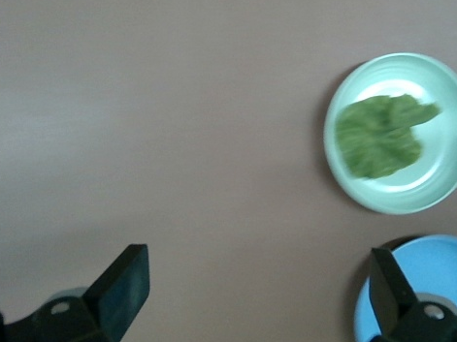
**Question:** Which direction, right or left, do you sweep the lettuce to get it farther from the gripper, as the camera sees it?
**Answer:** Right.

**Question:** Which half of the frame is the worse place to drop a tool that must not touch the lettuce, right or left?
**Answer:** Right.

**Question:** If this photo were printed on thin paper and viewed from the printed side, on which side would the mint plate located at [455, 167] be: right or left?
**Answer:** Right.

